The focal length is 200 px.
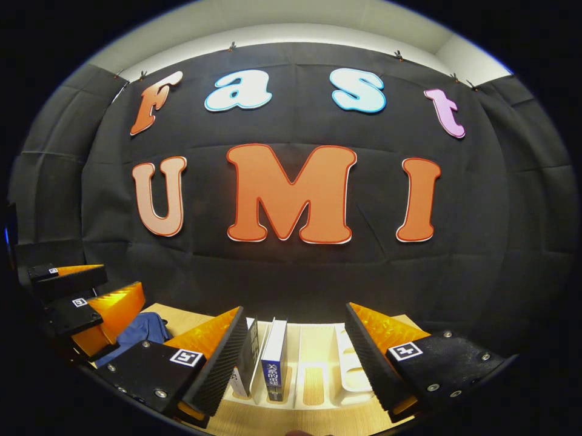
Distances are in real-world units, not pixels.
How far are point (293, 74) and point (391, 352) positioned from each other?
80.8 cm

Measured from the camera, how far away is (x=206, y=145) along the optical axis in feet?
1.829

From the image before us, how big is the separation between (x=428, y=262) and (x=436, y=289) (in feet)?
0.560

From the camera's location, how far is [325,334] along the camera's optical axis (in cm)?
39.3

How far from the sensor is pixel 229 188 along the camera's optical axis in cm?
55.9

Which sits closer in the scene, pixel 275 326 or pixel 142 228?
pixel 275 326

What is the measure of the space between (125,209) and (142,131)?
37.4 cm

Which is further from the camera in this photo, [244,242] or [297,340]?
[244,242]

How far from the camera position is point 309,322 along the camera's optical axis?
25.45 inches

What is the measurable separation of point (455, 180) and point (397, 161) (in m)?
0.288

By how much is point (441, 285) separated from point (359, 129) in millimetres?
747

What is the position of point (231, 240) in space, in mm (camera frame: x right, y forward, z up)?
(-183, 578, -79)

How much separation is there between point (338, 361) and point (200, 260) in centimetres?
54.5

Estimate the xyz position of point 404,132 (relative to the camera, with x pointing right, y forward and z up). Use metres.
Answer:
(0.384, 0.529, 0.334)

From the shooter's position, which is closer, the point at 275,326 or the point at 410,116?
the point at 275,326

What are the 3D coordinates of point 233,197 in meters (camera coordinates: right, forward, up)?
(-0.169, 0.560, 0.069)

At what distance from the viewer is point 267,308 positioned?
63.8 cm

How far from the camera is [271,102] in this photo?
542 millimetres

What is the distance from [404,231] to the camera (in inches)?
21.65

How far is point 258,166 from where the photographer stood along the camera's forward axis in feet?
1.768

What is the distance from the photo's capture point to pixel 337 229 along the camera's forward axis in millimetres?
549
